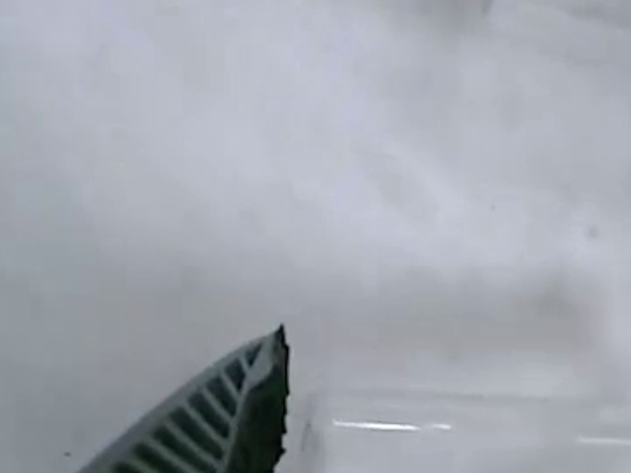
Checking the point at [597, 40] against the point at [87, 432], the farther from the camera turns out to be the point at [87, 432].
